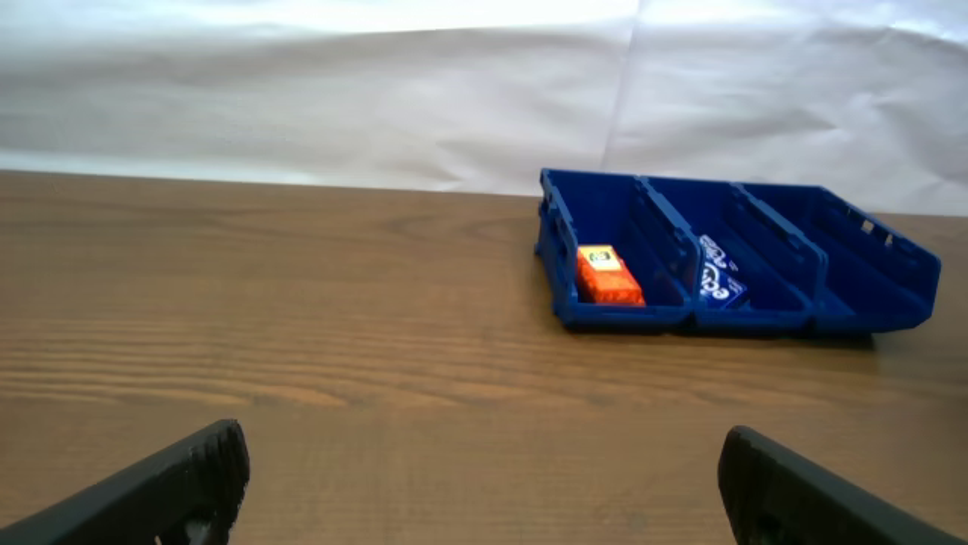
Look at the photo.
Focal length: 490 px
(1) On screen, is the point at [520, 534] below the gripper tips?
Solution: yes
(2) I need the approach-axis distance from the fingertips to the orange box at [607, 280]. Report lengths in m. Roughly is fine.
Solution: 0.28 m
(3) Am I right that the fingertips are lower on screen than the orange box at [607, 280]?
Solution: yes
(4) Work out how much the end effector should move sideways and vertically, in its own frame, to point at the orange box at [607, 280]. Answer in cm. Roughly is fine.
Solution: right 9 cm, down 10 cm
